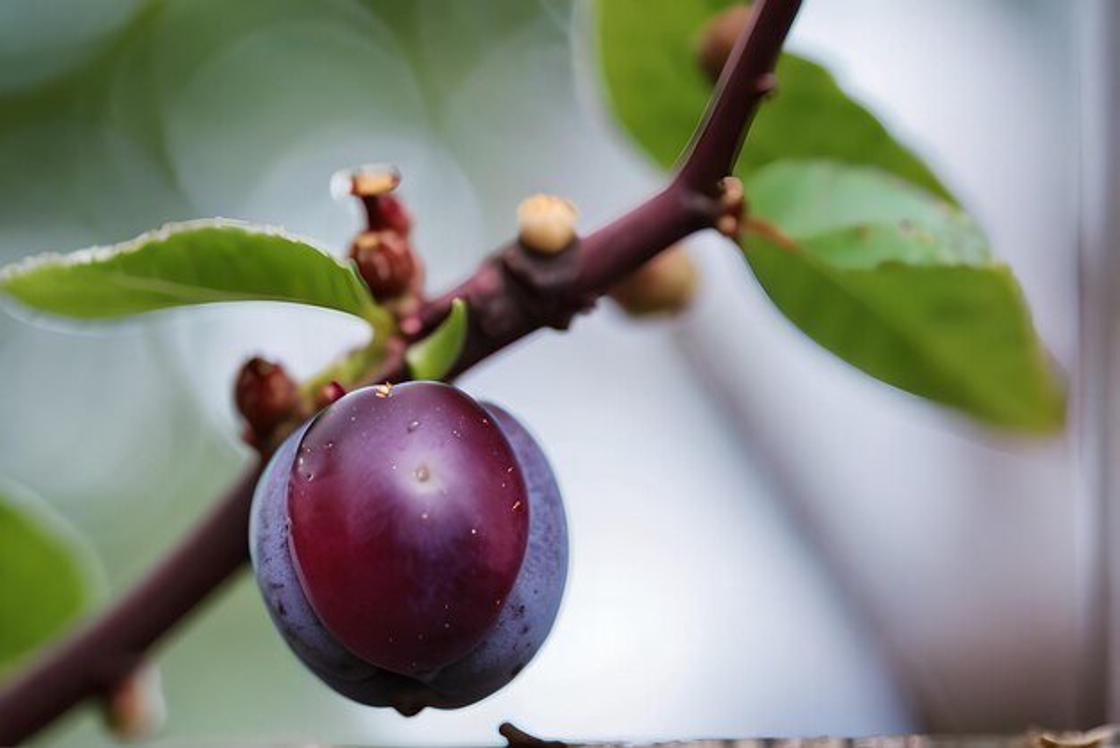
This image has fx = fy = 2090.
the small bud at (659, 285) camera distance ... 31.0 cm.
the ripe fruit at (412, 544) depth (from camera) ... 23.2 cm.
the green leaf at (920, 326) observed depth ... 29.3 cm.
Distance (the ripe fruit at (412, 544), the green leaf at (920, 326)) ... 9.4 cm.
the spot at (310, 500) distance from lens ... 23.5 cm.
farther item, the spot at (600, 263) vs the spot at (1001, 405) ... The spot at (1001, 405).
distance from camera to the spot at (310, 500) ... 23.5 cm.
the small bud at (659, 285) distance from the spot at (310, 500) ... 9.1 cm.
